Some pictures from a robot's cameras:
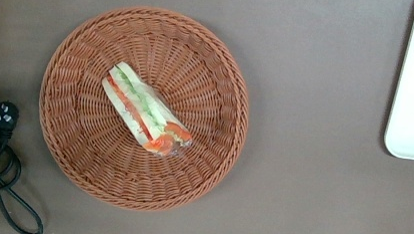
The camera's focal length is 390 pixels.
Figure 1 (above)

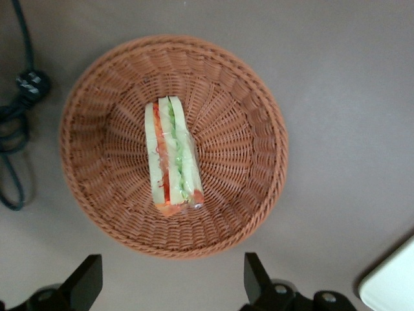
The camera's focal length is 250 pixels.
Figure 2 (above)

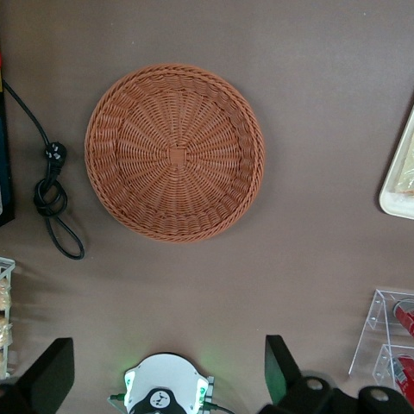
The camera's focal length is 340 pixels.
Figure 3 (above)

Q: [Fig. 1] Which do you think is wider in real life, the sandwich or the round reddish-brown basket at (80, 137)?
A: the round reddish-brown basket
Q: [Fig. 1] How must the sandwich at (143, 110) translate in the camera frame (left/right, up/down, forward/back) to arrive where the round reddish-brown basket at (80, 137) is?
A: 0.110 meters to the left, 0.042 meters down and 0.094 meters forward
